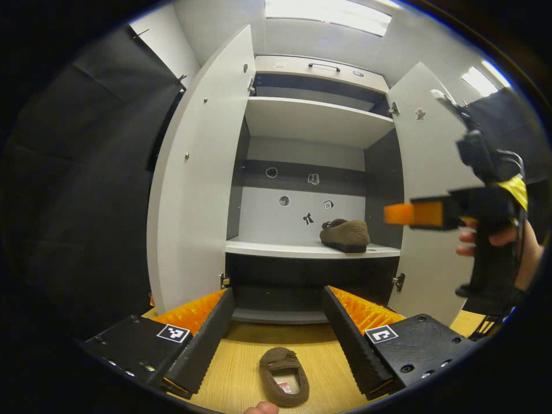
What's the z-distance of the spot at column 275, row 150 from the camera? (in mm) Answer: roughly 691 mm
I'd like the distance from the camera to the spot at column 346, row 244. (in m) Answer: roughly 0.41 m
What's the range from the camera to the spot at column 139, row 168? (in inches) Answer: roughly 28 in
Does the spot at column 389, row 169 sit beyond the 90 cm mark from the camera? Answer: no
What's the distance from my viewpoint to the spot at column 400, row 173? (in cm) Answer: roughly 44 cm
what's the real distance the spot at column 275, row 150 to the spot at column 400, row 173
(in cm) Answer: roughly 46 cm
